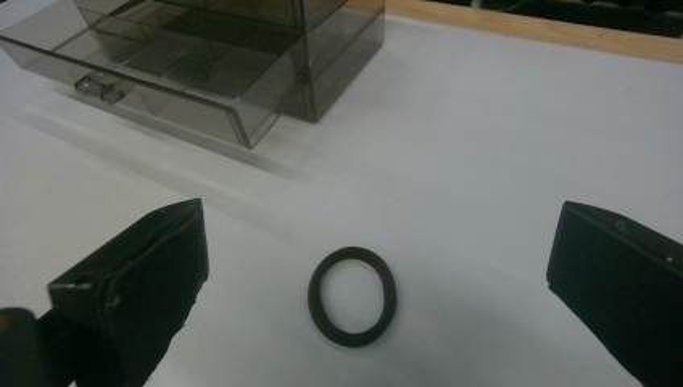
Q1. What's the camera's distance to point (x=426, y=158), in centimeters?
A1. Close to 23.9 cm.

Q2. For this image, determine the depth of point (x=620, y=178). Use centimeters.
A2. Close to 22.1 cm.

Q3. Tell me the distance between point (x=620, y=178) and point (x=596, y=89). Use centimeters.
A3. It comes to 9.9 cm.

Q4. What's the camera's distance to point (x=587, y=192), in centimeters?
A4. It's roughly 21.5 cm from the lens.

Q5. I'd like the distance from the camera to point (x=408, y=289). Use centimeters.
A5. Somewhere near 18.1 cm.

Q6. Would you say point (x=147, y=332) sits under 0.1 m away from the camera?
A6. Yes

